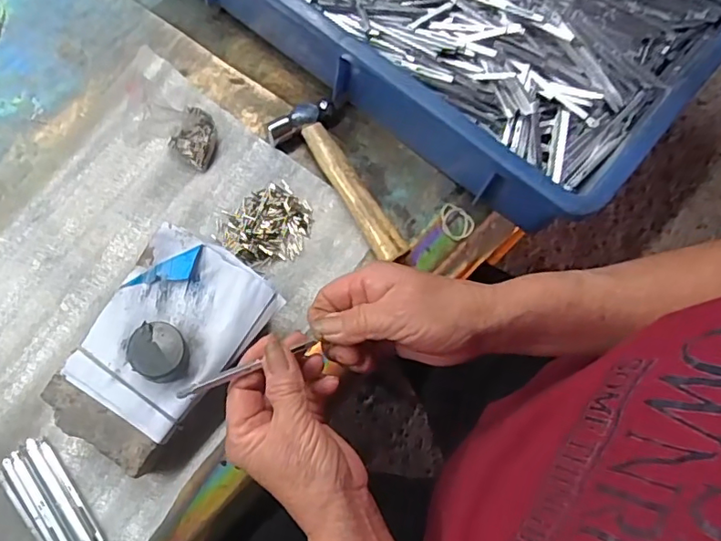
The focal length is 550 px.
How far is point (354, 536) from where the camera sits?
0.288 metres

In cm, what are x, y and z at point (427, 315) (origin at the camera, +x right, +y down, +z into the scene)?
(3.4, 2.7, 31.8)

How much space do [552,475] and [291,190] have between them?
0.966ft

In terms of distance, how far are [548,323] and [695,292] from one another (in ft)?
0.253

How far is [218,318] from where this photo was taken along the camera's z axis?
37.3cm

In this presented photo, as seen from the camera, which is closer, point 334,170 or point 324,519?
point 324,519

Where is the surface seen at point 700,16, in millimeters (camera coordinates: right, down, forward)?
(252, -188, 507)

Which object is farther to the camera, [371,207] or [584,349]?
[371,207]

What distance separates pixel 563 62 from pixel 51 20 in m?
0.437

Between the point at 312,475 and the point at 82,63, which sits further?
the point at 82,63

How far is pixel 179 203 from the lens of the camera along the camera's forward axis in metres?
0.444

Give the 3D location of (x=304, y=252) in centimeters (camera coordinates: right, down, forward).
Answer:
(-4.9, -1.3, 45.1)

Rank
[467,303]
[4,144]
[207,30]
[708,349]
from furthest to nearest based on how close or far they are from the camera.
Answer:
[207,30], [4,144], [467,303], [708,349]

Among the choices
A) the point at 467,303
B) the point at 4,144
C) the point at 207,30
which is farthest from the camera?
the point at 207,30

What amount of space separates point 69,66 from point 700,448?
0.525 metres

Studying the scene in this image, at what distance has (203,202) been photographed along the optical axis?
0.448 meters

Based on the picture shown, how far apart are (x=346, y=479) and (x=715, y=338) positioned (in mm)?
185

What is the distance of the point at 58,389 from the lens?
33.9 centimetres

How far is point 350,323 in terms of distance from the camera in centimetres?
33.1

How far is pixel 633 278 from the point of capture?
35.0 cm

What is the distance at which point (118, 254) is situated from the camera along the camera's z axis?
1.358 ft

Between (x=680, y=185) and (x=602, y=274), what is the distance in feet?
2.911

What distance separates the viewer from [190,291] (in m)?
0.377
